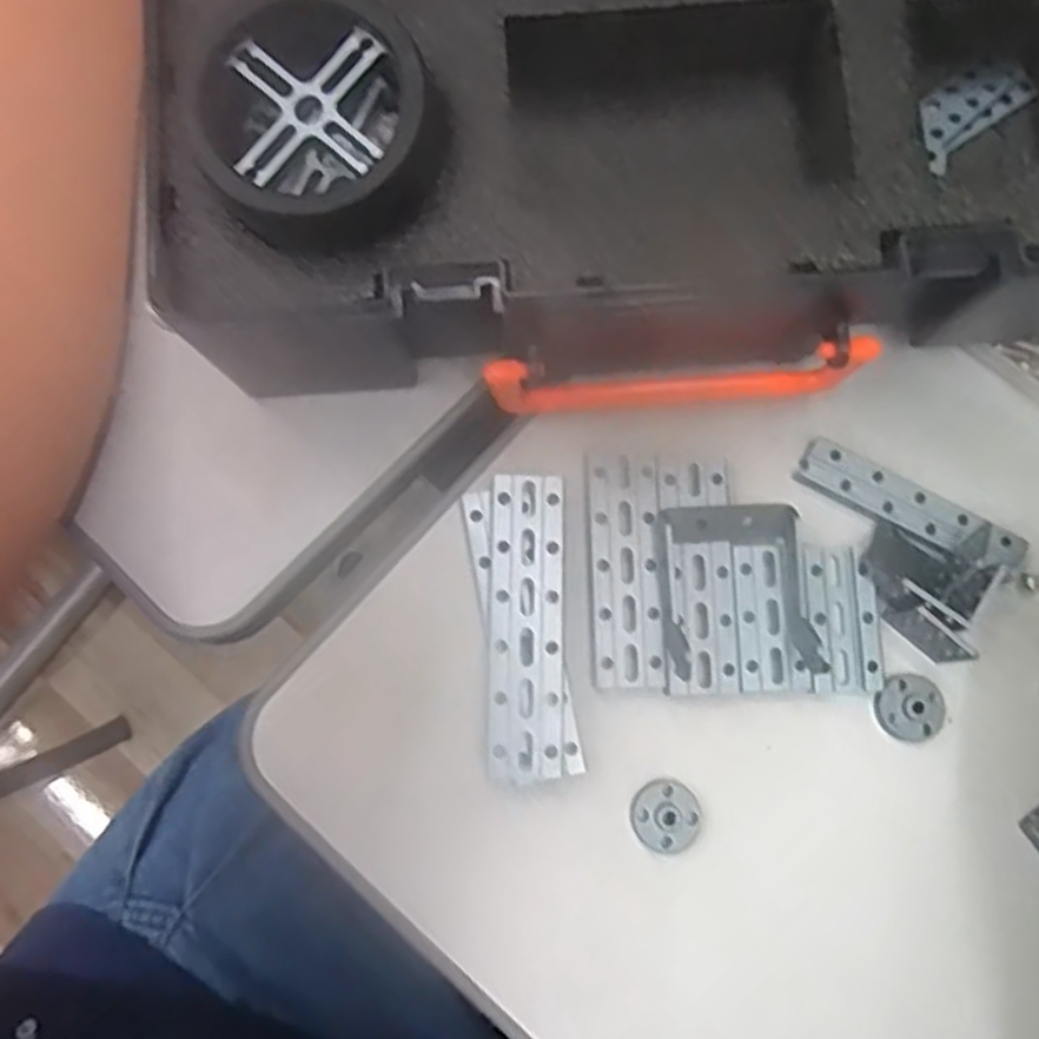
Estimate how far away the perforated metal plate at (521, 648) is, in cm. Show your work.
Edges: (525, 474), (525, 785)
Real span ≈ 10.0 cm
Span in pixels = 785 - 474 = 311 px
Focal length ≈ 880 px
Depth = focal length × real span / span in pixels = 880 × 10.0 / 311 = 28.3 cm
